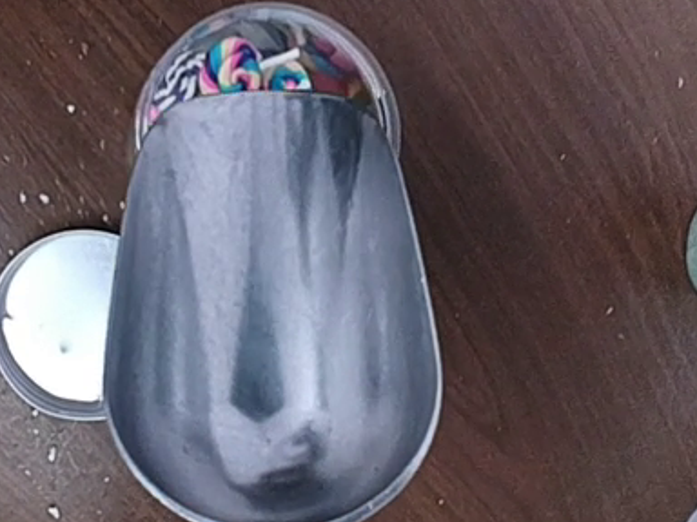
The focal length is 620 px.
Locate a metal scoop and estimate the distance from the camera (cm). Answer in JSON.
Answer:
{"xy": [267, 332], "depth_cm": 11.0}

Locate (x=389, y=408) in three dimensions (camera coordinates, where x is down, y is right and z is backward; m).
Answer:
(0.026, 0.008, -0.108)

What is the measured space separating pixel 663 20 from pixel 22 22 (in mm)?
405

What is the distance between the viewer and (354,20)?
292 mm

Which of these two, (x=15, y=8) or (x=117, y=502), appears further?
(x=117, y=502)

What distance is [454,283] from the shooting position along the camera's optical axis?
330 mm

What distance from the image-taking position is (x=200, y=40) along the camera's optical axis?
17.2cm

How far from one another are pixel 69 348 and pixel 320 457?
197 mm

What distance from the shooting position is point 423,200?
1.042ft

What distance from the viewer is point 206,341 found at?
10.7 centimetres

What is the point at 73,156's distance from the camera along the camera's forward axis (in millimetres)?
249

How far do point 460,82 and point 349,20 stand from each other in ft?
0.228

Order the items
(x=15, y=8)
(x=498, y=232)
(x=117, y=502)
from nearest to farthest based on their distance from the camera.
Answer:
(x=15, y=8) → (x=117, y=502) → (x=498, y=232)

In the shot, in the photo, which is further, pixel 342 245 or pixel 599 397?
pixel 599 397

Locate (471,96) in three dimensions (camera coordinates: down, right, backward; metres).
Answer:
(-0.088, 0.068, -0.322)

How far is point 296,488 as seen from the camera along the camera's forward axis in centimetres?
9.5

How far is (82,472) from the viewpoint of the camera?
265 millimetres

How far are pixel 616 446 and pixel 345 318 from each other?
1.209 ft
